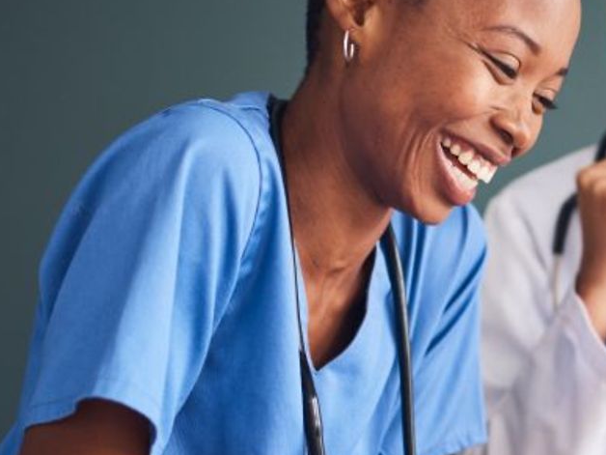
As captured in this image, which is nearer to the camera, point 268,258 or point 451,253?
point 268,258

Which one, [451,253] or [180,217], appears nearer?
[180,217]

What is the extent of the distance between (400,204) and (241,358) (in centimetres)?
18

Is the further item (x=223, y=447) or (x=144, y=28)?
(x=144, y=28)

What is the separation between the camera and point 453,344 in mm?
1340

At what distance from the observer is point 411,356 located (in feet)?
4.17

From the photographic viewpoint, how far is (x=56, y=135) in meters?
2.71

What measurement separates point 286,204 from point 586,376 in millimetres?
868

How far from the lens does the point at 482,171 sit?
115 centimetres

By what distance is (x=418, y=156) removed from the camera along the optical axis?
1122mm

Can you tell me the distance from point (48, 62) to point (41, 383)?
1.84m

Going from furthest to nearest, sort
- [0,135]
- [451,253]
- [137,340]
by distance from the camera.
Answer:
[0,135]
[451,253]
[137,340]

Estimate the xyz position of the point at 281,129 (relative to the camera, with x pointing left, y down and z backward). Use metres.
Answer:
(0.02, -0.08, -1.21)

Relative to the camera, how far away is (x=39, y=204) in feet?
8.85

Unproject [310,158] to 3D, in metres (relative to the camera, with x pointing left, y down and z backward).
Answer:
(-0.01, -0.06, -1.17)

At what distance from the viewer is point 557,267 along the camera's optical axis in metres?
2.07

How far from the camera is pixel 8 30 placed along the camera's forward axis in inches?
107

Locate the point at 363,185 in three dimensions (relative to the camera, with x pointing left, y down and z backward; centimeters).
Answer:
(-5, -3, -116)

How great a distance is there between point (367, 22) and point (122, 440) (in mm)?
404

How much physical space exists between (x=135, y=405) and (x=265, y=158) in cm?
25

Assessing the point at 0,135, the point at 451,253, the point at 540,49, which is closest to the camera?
the point at 540,49

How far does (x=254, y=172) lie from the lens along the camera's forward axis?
106 cm

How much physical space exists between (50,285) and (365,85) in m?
0.29
